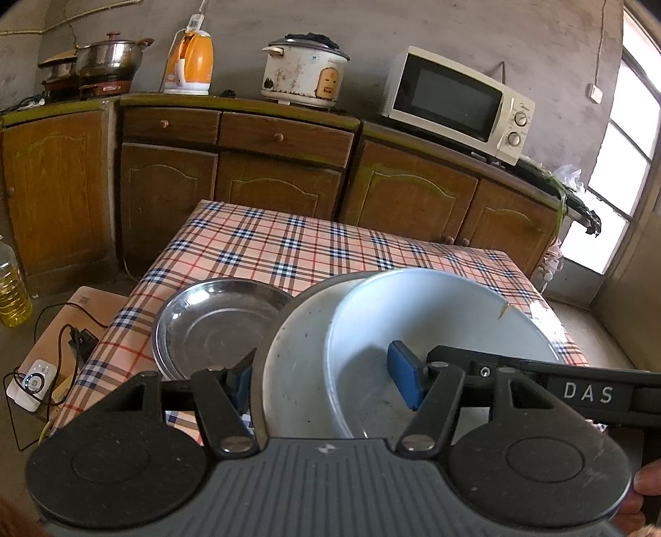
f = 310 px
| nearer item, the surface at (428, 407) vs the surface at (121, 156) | The surface at (428, 407) |
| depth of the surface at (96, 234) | 87.8 centimetres |
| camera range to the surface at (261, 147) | 79.2 centimetres |
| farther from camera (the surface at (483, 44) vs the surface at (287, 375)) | The surface at (483, 44) |
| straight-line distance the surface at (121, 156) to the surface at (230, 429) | 110.3 centimetres |
